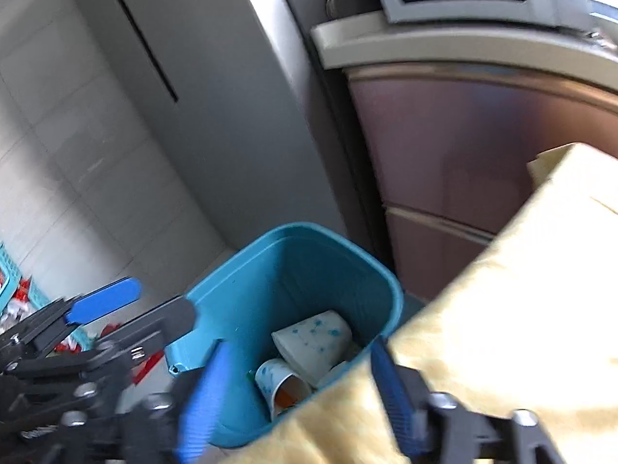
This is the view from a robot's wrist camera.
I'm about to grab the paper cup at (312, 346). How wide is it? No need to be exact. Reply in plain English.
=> The width across the paper cup at (312, 346) works out to 9 cm.
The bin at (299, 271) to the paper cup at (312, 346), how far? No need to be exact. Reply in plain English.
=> From the bin at (299, 271) to the paper cup at (312, 346) it is 9 cm.
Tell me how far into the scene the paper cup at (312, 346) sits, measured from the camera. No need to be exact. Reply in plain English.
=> From the viewpoint of this photo, the paper cup at (312, 346) is 34 cm away.
